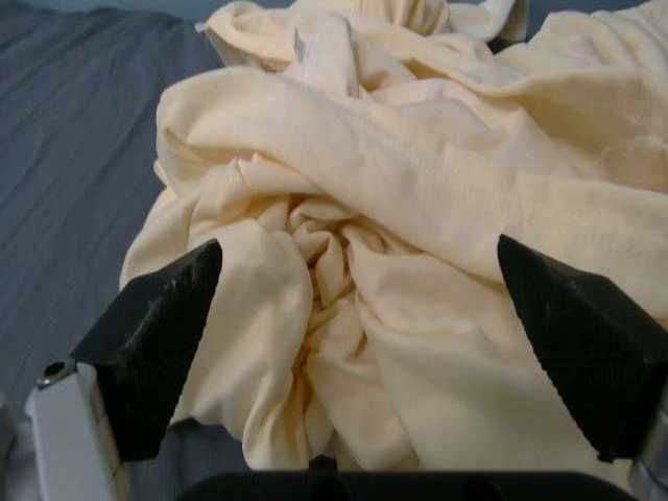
Question: Straight-line distance, the bunched cloth @ x=355, y=210 to the spot at pixel x=462, y=238? Use a full sentence.
Answer: The actual distance between the bunched cloth @ x=355, y=210 and the spot at pixel x=462, y=238 is close to 5.0 cm.

Question: i need the depth for the bunched cloth @ x=355, y=210
Use a full sentence.
Answer: The depth of the bunched cloth @ x=355, y=210 is 16.3 cm.

Question: Less than 5.1 cm between the lens and the spot at pixel x=625, y=351?
Answer: No

Question: Tell me how far into the scene the spot at pixel x=586, y=217 sits, measured from the camera. Use a full sentence.
Answer: The distance between the camera and the spot at pixel x=586, y=217 comes out to 14.0 cm.

Question: For my depth test, please say which of the spot at pixel x=362, y=349 and the spot at pixel x=29, y=376 is the farther object. Use a full sentence.
Answer: Of the spot at pixel x=362, y=349 and the spot at pixel x=29, y=376, the more remote from the camera is the spot at pixel x=29, y=376.

Question: Estimate the real-world distance between the spot at pixel x=625, y=351 and the spot at pixel x=29, y=376. Use a full sentence.
Answer: Going straight from the spot at pixel x=625, y=351 to the spot at pixel x=29, y=376 covers 37.2 cm.

Question: For this image, determine the depth of the spot at pixel x=355, y=180. Use a full sentence.
Answer: The camera sees the spot at pixel x=355, y=180 at a depth of 15.8 cm.

